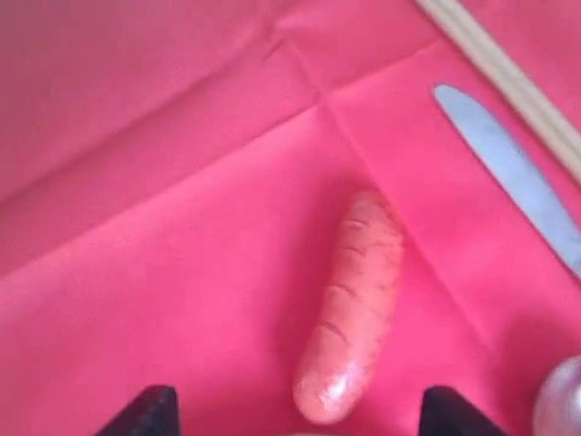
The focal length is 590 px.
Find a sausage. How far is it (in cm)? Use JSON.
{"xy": [353, 306], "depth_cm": 21.9}
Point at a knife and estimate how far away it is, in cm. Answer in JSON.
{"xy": [539, 204], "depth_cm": 24.8}
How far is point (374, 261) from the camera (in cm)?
22.8
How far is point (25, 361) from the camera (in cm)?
26.0
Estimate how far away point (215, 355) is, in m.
0.249
